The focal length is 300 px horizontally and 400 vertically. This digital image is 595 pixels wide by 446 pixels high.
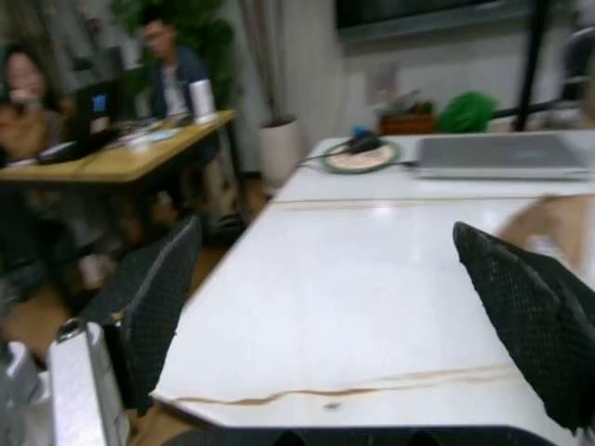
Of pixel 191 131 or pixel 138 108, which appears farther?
pixel 138 108

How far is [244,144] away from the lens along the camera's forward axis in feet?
10.194

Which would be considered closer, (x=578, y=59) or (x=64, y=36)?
(x=578, y=59)

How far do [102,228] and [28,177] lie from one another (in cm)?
46.7

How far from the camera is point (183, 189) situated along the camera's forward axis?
236.2cm

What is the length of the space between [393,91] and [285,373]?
1.786 meters

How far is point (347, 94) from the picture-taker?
8.157 ft

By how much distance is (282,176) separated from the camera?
8.261ft

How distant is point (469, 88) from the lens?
2189 millimetres

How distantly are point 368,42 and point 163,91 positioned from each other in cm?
158.9

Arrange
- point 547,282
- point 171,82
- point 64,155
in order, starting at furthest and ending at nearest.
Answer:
point 171,82
point 64,155
point 547,282

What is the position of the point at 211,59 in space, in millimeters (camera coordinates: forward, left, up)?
(2579, 717, 1074)

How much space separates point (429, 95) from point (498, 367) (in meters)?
2.304

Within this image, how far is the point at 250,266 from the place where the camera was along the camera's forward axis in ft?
1.690

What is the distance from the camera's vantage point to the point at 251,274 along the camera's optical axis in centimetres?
50.0

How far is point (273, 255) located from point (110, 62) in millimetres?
3126

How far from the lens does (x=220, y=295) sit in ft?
1.542

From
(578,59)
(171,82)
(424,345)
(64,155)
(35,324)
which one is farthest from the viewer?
(171,82)

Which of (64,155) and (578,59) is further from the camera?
(64,155)

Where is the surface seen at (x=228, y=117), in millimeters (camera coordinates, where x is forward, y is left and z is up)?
(1728, 383, 465)

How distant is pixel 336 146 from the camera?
894mm

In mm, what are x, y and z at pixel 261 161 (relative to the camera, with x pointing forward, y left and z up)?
(2565, 283, 411)

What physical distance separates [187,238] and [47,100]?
2.051m
